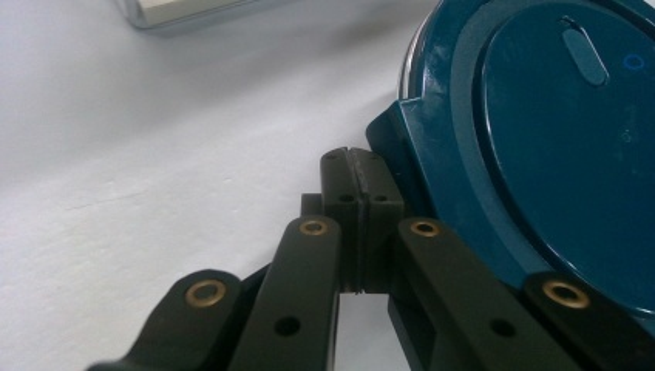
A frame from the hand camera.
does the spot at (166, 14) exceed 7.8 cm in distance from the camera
Yes.
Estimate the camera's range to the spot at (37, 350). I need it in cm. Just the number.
10.5
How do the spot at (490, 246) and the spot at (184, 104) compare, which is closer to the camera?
spot at (490, 246)
